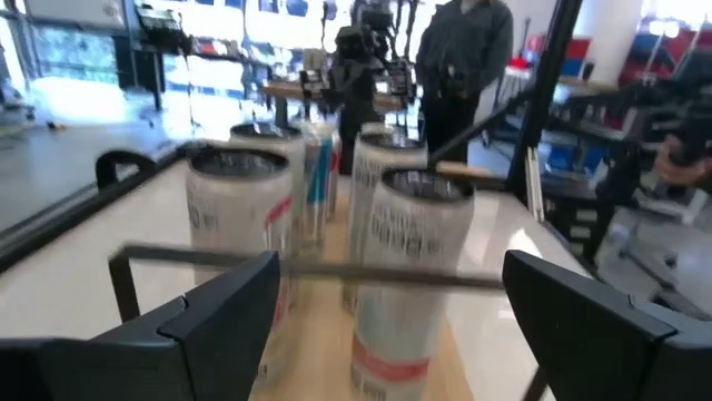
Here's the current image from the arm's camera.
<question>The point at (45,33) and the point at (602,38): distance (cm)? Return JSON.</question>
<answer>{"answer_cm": 503.2}</answer>
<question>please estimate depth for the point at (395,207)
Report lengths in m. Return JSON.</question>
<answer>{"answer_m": 0.191}</answer>
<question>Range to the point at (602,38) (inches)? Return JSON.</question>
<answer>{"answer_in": 122.7}</answer>
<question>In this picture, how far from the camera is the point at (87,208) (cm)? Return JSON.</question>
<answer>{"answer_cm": 50.6}</answer>
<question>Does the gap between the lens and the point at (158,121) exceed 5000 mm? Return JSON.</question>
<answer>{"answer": false}</answer>
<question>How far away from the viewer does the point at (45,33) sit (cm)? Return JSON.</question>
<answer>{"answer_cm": 328.8}</answer>
